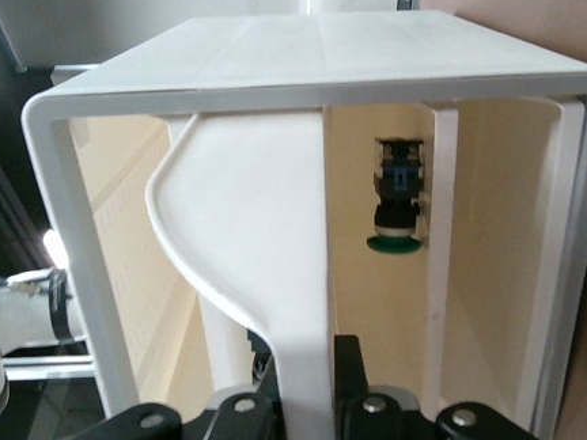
**Please report the distance between the lens and the surface at (567,170). Measure in mm. Reply in plain English.**
By my estimate, the surface at (567,170) is 274 mm from the camera.

**Depth reading at the surface at (276,122)? Measure in mm. Reply in plain English.**
The depth at the surface at (276,122) is 230 mm.

**Looking at this photo, is the surface at (411,60) or the surface at (330,291) farther from where the picture was taken? Reply in plain English.**
Measured from the camera, the farther of the surface at (411,60) and the surface at (330,291) is the surface at (411,60).

**Answer this for the image: the surface at (517,79) closer to the camera than the surface at (523,329)? Answer yes or no.**
yes

**Please compute the straight-line distance between the surface at (567,170) and the surface at (517,79). Measure in mm. Reply in plain English.**
The segment joining the surface at (567,170) and the surface at (517,79) has a length of 67 mm.

**Checking: how far is the surface at (484,71) from my camera right now? Measure in mm. Reply in plain English.**
The z-distance from the camera to the surface at (484,71) is 248 mm.

